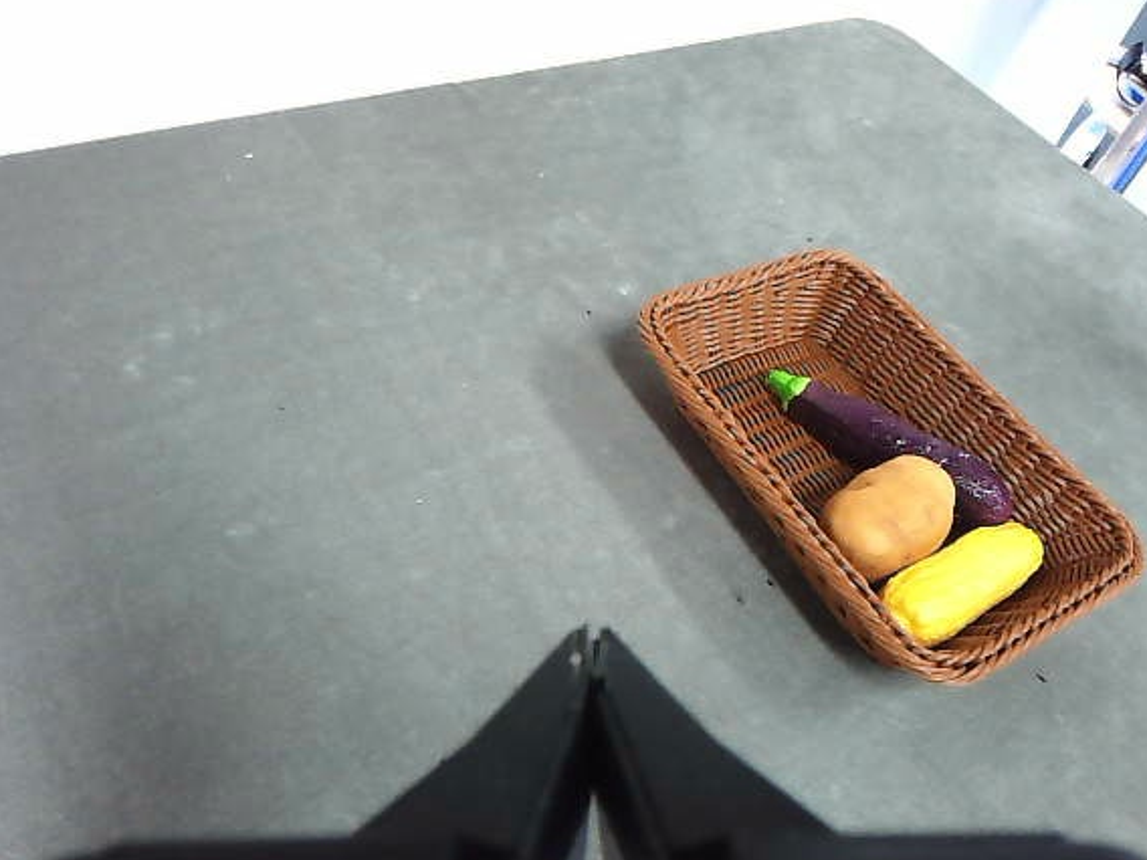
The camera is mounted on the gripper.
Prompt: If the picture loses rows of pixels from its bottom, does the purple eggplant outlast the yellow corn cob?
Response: yes

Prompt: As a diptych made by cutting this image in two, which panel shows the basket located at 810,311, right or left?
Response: right

